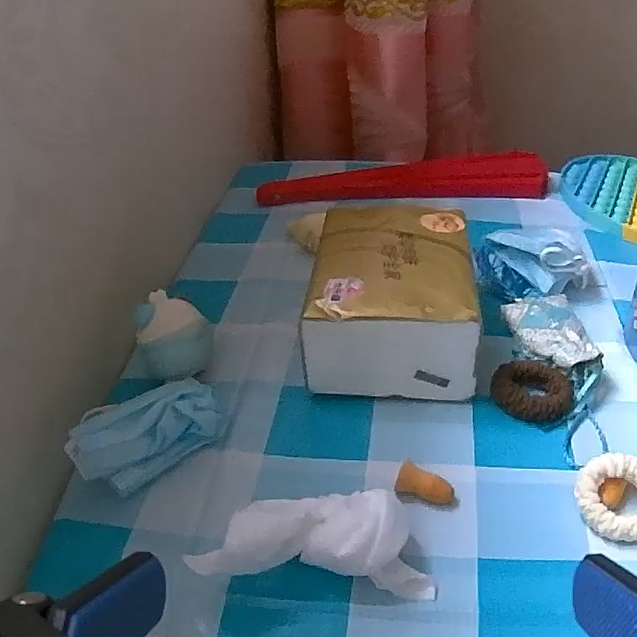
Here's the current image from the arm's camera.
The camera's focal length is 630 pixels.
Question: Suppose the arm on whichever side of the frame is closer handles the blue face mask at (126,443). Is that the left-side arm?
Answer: Yes.

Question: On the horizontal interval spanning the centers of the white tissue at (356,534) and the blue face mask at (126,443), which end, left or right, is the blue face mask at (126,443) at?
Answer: Left.

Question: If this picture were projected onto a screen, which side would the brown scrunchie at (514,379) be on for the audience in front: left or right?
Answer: Right.

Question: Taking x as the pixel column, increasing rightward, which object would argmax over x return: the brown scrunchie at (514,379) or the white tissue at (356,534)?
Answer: The brown scrunchie.

